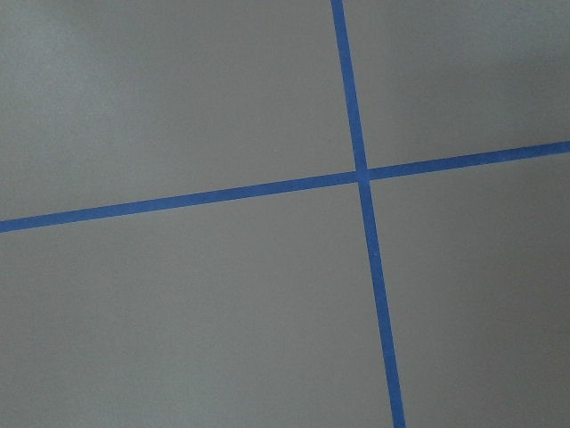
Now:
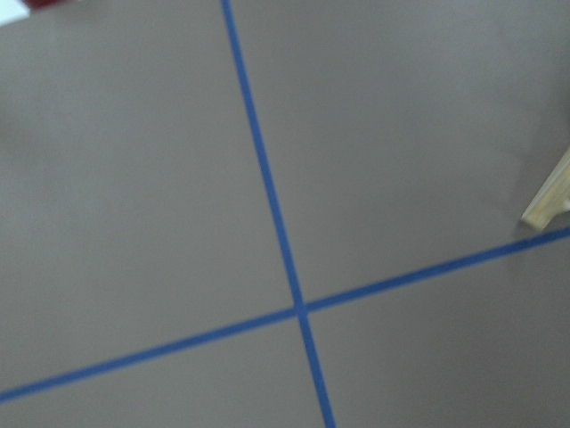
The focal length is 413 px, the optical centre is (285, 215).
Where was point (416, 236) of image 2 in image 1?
[508, 113]
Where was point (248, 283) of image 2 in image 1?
[305, 140]
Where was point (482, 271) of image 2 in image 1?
out of view
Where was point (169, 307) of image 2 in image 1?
[212, 155]
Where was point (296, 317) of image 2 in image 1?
[355, 185]
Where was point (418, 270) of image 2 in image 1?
[504, 151]
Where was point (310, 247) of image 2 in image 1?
[383, 109]
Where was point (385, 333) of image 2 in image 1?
[454, 216]
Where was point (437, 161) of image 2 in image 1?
[548, 30]
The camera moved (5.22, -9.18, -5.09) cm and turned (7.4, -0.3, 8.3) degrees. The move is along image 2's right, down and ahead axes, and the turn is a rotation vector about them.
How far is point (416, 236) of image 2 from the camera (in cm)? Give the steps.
In image 1: (508, 113)
Lens distortion: small
With the camera's turn undone = (508, 113) rotated by (-7.4, 0.3, -8.3) degrees = (492, 138)
Parallax in y = 138 - 236 = -98 px
Pixels from centre = 138 - 215 = -77 px
Depth = (focal length * move down - pixels from centre * move ahead) / parallax = (413 * (-9.18) - (-77) * (-5.09)) / (-98) = (-3791.34 - 391.93) / (-98) = -4183.27 / (-98) = 42.7 cm
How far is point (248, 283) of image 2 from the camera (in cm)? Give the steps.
In image 1: (305, 140)
Lens distortion: small
With the camera's turn undone = (305, 140) rotated by (-7.4, 0.3, -8.3) degrees = (300, 192)
Parallax in y = 192 - 283 = -91 px
Pixels from centre = 192 - 215 = -23 px
Depth = (focal length * move down - pixels from centre * move ahead) / parallax = (413 * (-9.18) - (-23) * (-5.09)) / (-91) = (-3791.34 - 117.07) / (-91) = -3908.41 / (-91) = 42.9 cm
